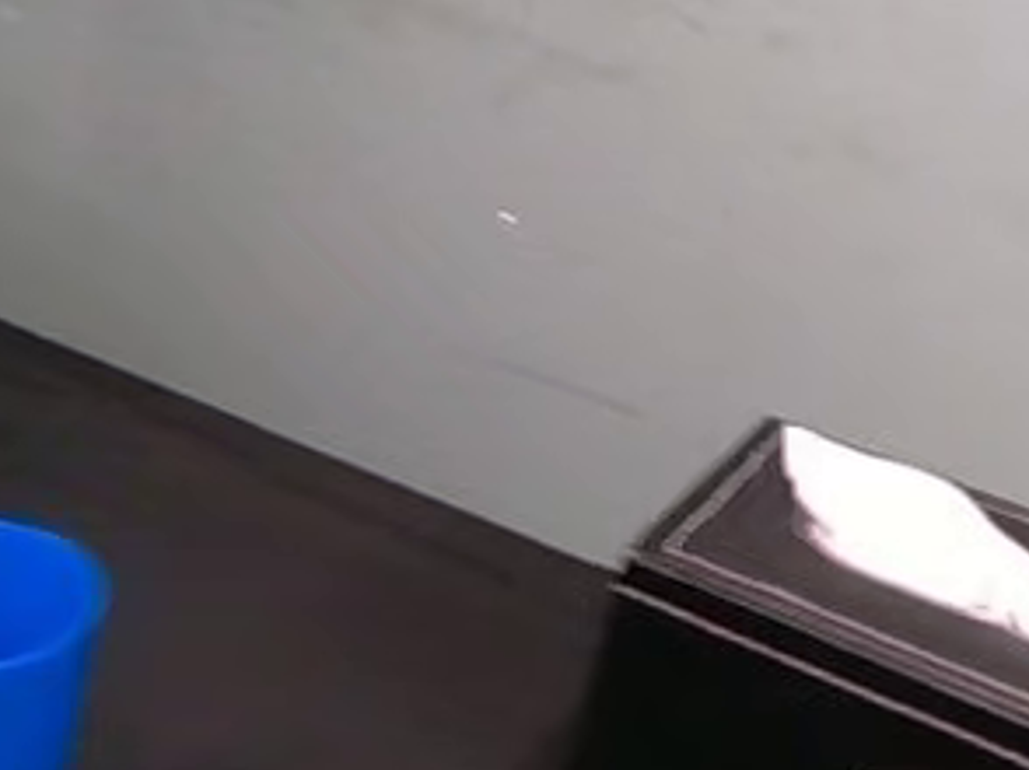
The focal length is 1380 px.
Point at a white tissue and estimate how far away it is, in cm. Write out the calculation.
Pixel: (897, 526)
Edge pixels: (961, 610), (996, 526)
Apparent size = √((996 − 961)² + (610 − 526)²) = 91 px
True size ≈ 2.5 cm
Distance = focal length × true size ÷ apparent size = 1380 × 2.5 ÷ 91 = 37.9 cm
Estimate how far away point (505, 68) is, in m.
0.778
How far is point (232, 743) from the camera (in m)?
0.407
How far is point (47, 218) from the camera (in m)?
0.976
